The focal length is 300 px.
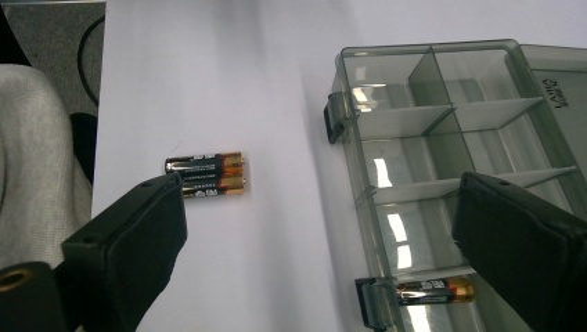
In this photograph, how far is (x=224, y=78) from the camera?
233mm

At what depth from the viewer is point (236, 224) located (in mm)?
196

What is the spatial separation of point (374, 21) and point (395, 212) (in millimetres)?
171

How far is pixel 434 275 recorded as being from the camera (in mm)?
178

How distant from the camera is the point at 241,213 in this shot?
7.80 inches

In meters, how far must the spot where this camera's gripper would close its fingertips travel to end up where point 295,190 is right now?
0.10

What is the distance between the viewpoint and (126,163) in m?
0.20

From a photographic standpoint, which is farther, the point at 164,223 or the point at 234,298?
the point at 234,298

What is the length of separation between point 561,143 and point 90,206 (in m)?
0.34

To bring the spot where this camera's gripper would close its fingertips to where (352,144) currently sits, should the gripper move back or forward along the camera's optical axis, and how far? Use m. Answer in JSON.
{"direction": "forward", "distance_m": 0.074}

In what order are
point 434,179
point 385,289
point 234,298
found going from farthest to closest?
point 434,179, point 234,298, point 385,289

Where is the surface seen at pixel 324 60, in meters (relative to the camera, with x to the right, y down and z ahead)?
(0.026, -0.087, 0.246)

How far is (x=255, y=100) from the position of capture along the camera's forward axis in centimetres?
22.9

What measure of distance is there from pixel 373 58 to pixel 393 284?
0.474ft

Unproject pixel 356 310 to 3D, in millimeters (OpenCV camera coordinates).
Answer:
(39, 89, 183)

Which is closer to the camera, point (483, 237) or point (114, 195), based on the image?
point (483, 237)

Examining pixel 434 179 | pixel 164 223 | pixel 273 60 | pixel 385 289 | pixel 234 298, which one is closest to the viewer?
pixel 164 223

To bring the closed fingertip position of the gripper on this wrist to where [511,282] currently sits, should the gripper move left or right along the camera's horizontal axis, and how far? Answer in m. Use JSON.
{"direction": "right", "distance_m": 0.043}

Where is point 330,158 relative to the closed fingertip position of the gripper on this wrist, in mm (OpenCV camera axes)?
(18, -12, 104)

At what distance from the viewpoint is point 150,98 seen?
8.79 inches

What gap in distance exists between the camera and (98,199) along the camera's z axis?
0.20m

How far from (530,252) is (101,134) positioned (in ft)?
0.79

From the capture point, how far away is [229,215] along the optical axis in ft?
0.65

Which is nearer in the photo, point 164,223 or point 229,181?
point 164,223

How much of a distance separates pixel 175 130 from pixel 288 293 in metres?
0.14

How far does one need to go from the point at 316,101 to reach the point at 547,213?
18.2 centimetres

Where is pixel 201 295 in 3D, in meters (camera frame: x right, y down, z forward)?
(-0.055, 0.078, 0.180)
